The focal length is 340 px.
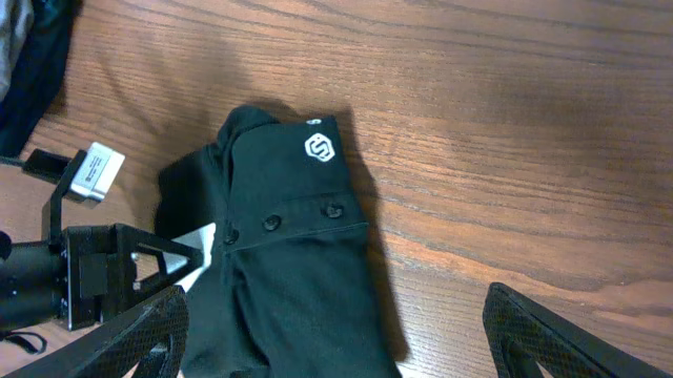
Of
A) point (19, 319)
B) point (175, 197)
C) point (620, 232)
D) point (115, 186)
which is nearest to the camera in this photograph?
point (19, 319)

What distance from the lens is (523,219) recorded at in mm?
265

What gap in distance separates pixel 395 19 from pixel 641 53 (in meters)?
0.193

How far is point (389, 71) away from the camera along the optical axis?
30.7 cm

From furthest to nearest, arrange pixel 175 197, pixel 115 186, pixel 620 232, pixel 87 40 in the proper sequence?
pixel 87 40
pixel 115 186
pixel 175 197
pixel 620 232

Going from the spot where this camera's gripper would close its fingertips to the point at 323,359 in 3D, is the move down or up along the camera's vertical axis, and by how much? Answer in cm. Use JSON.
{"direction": "down", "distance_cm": 9.3}

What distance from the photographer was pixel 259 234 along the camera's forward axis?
0.267 meters

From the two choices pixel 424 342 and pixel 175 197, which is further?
pixel 175 197

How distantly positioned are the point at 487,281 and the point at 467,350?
0.055 m

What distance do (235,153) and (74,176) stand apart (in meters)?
0.116

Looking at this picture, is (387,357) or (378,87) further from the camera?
(378,87)

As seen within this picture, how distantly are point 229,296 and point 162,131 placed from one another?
19.2cm

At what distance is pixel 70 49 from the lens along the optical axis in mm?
408

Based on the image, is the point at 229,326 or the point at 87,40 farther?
the point at 87,40

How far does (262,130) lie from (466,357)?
0.799 ft

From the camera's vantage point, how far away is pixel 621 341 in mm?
240

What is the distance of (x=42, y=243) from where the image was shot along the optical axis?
23.4 cm

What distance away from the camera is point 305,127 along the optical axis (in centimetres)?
28.6

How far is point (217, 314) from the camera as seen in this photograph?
0.298 metres

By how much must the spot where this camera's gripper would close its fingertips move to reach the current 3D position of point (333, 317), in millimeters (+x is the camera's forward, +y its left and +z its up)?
(161, -1, -63)

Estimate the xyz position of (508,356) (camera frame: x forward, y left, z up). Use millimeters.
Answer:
(81, -42, -41)

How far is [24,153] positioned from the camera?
1.321 ft

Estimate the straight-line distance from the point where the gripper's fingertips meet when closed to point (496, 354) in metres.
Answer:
0.044

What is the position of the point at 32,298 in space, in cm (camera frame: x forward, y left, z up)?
(21.3, 18.9, -7.0)

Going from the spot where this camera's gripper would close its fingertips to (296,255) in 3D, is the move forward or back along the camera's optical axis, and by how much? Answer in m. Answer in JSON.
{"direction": "forward", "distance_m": 0.171}

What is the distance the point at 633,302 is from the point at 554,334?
0.248 meters

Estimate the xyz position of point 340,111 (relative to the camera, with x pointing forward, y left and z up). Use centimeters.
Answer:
(31.3, -0.6, 6.9)
